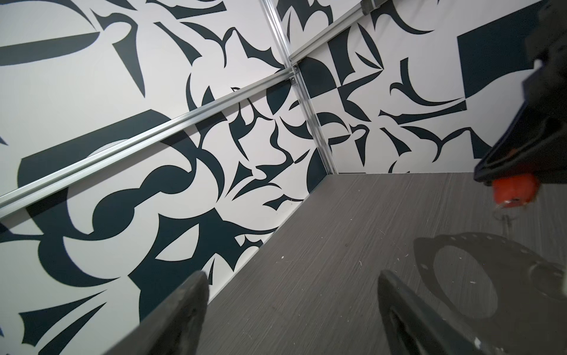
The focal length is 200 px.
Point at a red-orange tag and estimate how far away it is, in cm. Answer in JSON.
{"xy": [514, 190], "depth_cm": 12.7}
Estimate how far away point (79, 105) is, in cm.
39.9
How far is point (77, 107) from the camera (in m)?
0.40
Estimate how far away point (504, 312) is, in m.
0.26
